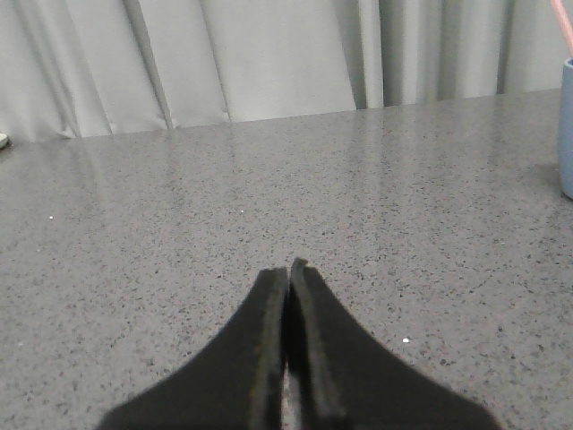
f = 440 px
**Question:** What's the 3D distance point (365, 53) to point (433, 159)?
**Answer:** 10 inches

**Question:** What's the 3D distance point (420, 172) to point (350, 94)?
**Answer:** 11 inches

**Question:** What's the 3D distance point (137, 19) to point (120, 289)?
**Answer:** 17 inches

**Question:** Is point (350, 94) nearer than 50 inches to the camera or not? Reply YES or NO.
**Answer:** YES

